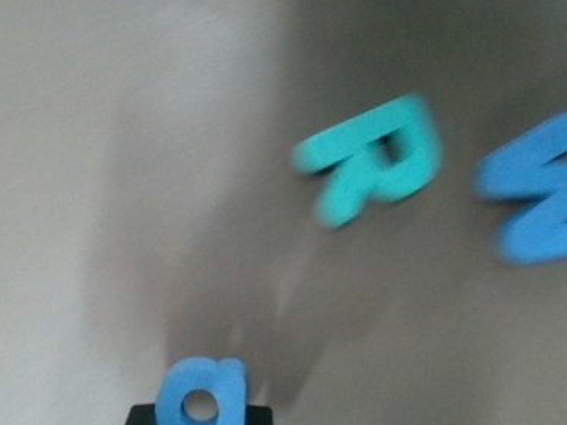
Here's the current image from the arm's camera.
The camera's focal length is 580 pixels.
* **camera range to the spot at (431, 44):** 6.6 inches
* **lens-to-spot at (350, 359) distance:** 6.8 inches
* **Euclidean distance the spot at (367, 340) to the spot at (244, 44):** 3.6 inches
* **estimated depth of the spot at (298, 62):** 6.6 inches
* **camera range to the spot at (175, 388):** 5.9 inches
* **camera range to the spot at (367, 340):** 6.8 inches
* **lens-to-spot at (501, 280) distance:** 6.8 inches
